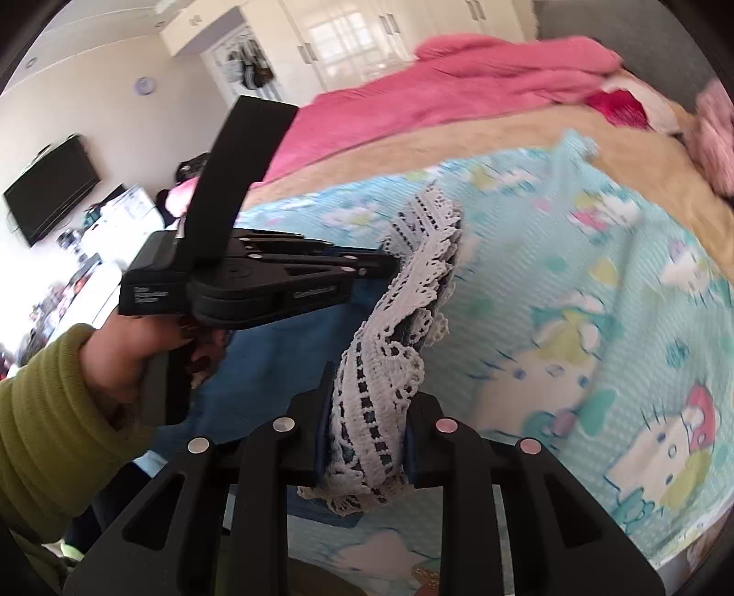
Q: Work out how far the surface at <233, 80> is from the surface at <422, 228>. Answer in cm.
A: 376.3 cm
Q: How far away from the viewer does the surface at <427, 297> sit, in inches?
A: 4.7 in
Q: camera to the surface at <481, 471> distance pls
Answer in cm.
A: 5.7 cm
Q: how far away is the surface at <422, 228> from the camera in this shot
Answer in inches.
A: 7.3 in
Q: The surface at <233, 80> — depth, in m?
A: 2.324 m
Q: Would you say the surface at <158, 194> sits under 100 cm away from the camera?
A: nope
